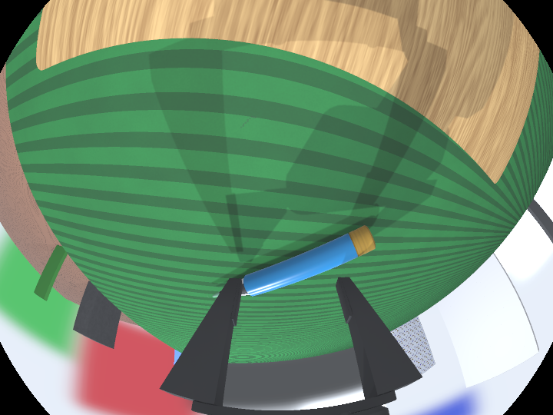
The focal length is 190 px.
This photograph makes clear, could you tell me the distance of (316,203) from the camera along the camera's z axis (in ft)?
0.35

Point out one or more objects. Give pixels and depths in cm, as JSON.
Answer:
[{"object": "marker", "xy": [309, 263], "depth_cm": 12.3}]

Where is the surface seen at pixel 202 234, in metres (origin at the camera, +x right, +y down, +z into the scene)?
(-0.047, 0.017, 0.114)

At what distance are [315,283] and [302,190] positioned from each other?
114 mm

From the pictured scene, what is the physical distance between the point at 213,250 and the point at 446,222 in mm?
226

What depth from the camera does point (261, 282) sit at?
0.13 meters

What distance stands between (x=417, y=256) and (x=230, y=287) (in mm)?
210

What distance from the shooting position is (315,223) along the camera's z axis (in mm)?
118

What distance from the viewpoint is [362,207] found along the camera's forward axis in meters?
0.12

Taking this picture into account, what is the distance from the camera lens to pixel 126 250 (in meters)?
0.12

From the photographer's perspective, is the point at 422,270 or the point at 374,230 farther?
the point at 422,270

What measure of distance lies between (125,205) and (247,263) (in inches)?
3.78

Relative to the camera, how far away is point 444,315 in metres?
0.96

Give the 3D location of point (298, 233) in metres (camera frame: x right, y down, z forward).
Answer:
(0.014, 0.017, 0.123)

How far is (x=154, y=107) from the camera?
63mm

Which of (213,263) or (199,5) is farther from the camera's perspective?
(213,263)

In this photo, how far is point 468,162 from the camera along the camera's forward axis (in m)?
0.10

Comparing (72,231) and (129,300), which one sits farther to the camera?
(129,300)
